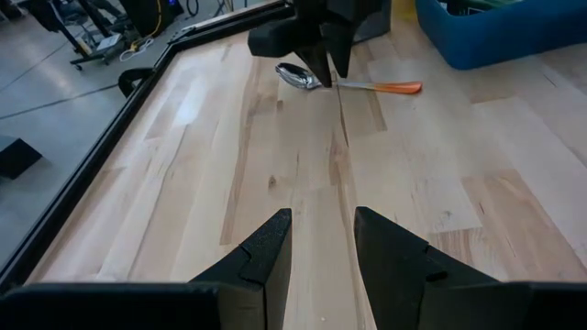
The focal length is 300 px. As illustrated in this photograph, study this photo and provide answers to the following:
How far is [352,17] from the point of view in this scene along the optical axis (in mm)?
342

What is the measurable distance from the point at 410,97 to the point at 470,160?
4.51 inches

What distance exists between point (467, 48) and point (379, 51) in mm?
135

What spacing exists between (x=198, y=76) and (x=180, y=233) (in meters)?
0.364

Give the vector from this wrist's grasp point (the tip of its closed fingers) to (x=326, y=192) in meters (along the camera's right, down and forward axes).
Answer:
(0.018, 0.005, 0.175)

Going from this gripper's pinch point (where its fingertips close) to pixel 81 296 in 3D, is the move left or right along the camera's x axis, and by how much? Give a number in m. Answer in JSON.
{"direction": "left", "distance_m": 0.036}

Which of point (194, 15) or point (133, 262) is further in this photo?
point (194, 15)

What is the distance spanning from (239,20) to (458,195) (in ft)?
2.073

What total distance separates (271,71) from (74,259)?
0.374 meters

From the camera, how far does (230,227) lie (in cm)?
29.0

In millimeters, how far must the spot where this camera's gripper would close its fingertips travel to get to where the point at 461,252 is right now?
155

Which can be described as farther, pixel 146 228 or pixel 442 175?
pixel 146 228

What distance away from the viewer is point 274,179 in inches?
12.51

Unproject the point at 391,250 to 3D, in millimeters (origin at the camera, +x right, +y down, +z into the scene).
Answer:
(23, 20, 73)

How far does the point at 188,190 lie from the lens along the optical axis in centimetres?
34.7

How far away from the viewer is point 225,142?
1.286 ft

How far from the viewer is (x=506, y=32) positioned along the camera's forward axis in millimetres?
309

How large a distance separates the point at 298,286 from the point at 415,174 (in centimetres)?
14.3

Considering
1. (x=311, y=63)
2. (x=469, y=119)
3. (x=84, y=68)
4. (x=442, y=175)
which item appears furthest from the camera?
(x=84, y=68)

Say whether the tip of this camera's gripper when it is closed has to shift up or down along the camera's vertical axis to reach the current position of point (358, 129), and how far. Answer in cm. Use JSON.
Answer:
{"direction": "up", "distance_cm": 6.2}

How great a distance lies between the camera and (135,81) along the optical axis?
60.6cm

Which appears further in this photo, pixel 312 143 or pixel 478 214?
pixel 312 143

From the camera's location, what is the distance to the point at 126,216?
0.347m

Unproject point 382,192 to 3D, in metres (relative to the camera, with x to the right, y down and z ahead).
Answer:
(0.077, 0.022, 0.266)

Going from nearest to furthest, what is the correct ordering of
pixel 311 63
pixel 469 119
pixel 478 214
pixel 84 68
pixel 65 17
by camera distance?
pixel 478 214 < pixel 469 119 < pixel 311 63 < pixel 65 17 < pixel 84 68

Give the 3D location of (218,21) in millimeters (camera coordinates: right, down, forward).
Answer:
(-190, -360, 725)

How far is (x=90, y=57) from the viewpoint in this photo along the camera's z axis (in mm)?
3807
